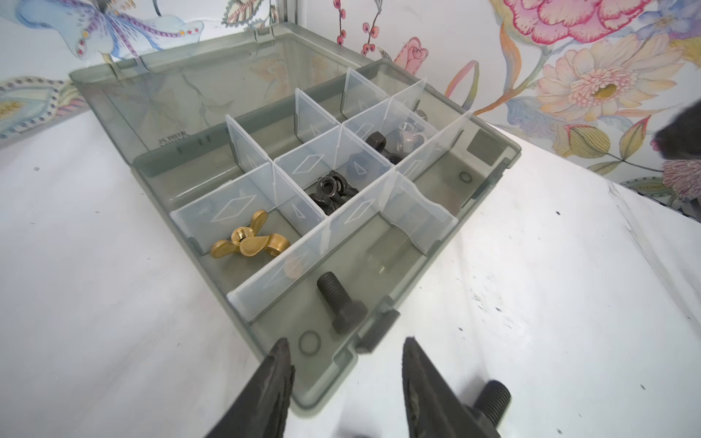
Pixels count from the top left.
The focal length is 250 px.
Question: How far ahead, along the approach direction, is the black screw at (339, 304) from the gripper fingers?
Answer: That'd be 0.07m.

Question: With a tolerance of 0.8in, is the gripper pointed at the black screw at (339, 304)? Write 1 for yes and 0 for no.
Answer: 0

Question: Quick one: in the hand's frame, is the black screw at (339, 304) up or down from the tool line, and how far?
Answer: It's 0.04m down in the gripper's frame.

